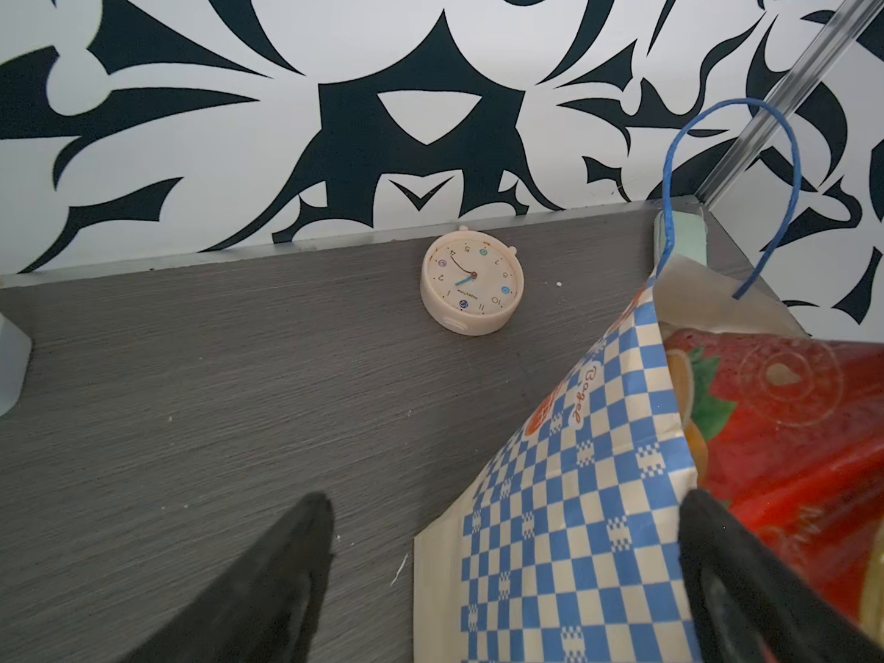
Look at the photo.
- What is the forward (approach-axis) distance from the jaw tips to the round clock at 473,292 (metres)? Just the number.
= 0.368
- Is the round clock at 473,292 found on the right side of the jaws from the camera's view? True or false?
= False.
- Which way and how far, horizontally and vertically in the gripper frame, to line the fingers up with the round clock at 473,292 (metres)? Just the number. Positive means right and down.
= -0.028, 0.138
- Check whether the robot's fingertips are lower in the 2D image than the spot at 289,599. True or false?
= False.
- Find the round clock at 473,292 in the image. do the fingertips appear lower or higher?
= Lower.
